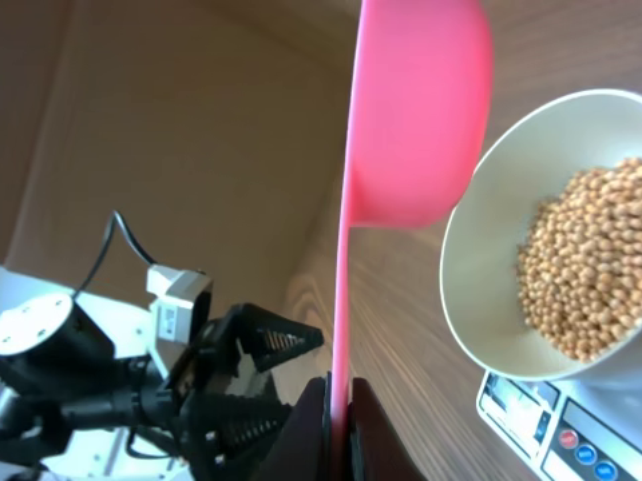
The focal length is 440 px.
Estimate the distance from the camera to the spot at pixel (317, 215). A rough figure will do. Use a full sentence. The spot at pixel (317, 215) appears at a camera distance of 1010 mm.
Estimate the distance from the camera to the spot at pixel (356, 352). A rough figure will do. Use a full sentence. The spot at pixel (356, 352) appears at a camera distance of 621 mm.
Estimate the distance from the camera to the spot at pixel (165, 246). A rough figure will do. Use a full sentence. The spot at pixel (165, 246) appears at a camera distance of 978 mm.
